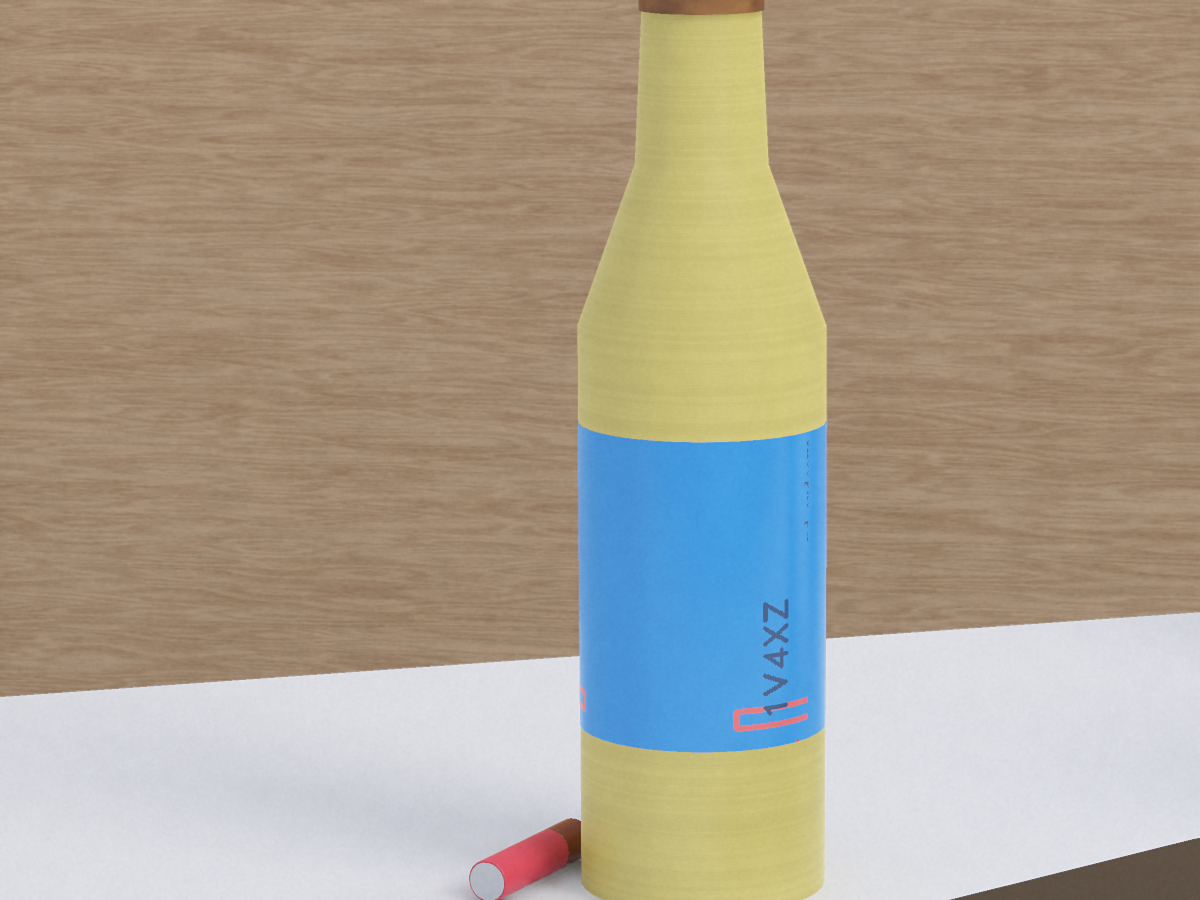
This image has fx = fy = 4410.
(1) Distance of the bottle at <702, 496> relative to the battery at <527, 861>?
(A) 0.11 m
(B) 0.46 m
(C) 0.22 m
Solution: A
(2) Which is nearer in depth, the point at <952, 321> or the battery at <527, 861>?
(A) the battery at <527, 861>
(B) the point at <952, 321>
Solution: A
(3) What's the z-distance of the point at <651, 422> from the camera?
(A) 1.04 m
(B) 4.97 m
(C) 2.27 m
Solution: A
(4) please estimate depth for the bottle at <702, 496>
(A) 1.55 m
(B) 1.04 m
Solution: B
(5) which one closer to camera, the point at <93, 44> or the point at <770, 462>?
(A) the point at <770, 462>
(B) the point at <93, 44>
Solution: A
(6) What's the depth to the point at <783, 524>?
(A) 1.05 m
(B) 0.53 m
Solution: A
